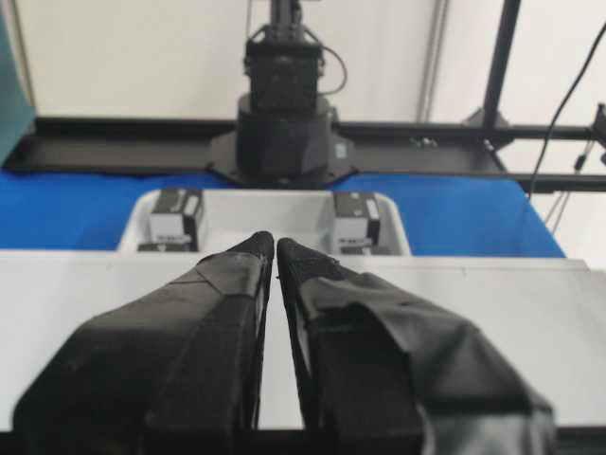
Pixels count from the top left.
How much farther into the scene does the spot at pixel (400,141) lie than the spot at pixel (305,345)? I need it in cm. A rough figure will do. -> 79 cm.
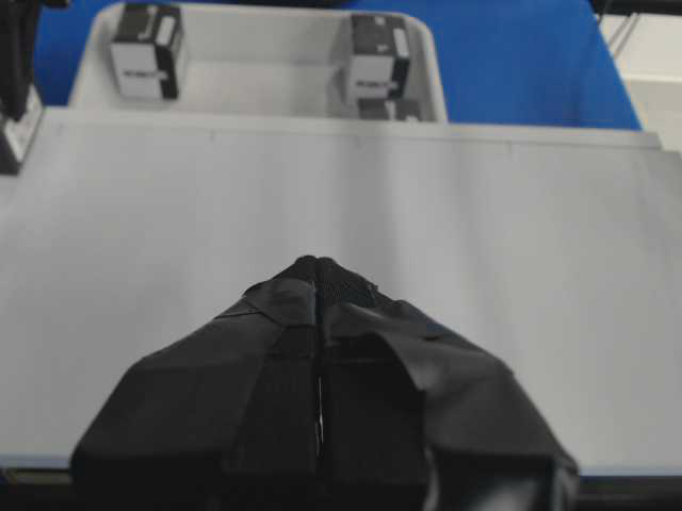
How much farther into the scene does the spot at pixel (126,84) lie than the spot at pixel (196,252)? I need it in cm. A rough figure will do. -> 16 cm.
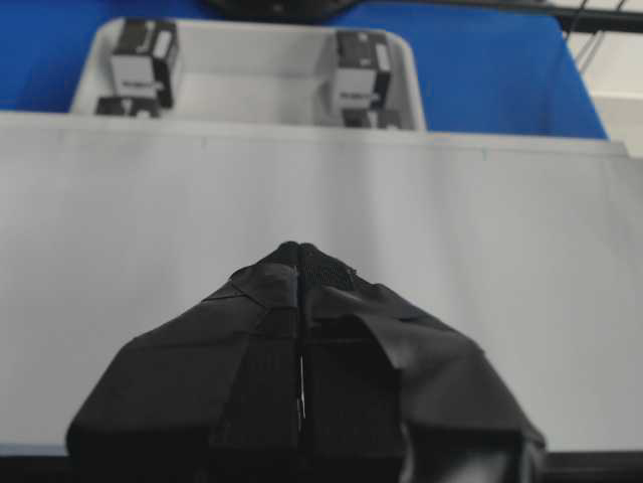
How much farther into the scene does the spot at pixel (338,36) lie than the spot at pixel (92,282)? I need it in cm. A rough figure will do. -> 21 cm.
